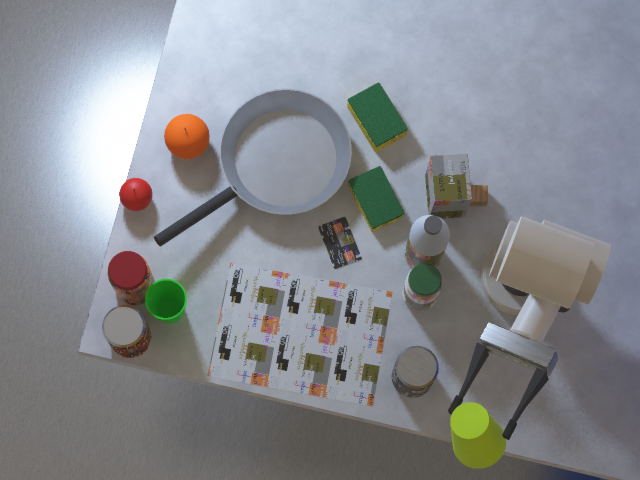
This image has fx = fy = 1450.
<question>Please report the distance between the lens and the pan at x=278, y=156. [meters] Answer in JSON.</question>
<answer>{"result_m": 2.67}</answer>
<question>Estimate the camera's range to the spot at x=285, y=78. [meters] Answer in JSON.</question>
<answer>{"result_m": 2.71}</answer>
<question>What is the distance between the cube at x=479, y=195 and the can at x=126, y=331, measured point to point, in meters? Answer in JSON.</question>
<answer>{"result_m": 0.68}</answer>
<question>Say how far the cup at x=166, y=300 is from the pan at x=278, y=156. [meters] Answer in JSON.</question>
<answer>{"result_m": 0.34}</answer>
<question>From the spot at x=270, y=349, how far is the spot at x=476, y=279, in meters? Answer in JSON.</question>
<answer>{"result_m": 0.39}</answer>
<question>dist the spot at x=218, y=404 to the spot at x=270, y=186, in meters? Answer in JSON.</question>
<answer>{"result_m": 0.84}</answer>
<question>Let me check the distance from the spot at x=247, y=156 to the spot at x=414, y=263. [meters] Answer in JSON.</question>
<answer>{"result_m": 0.37}</answer>
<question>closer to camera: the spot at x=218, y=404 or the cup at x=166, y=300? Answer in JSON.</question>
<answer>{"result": "cup at x=166, y=300"}</answer>
